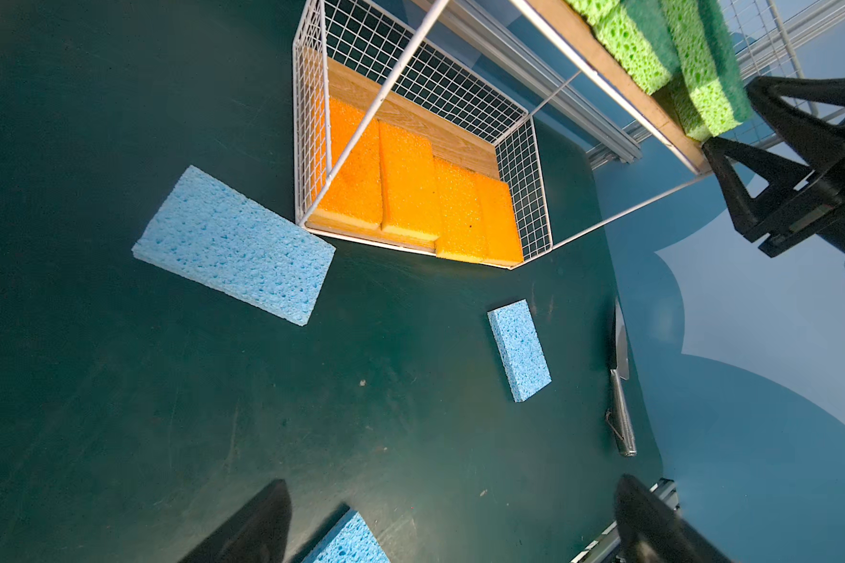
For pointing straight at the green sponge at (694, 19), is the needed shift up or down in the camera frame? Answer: Up
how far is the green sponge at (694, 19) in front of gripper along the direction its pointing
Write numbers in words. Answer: Seven inches
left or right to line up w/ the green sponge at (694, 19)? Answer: Right
